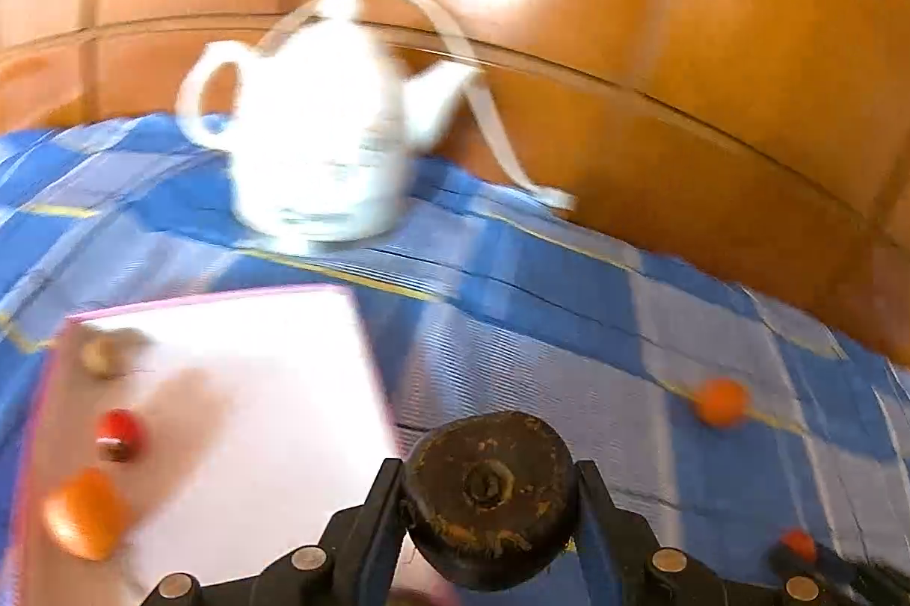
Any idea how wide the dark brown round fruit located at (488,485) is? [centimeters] Just about 4 cm.
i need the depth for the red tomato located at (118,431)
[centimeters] About 17 cm.
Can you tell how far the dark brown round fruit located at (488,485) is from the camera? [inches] Looks like 4 in.
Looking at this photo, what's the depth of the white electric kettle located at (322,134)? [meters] Roughly 0.28 m from the viewpoint.
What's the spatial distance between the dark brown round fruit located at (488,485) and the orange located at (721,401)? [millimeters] Somewhere around 267 mm.
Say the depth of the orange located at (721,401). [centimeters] It's roughly 31 cm from the lens.
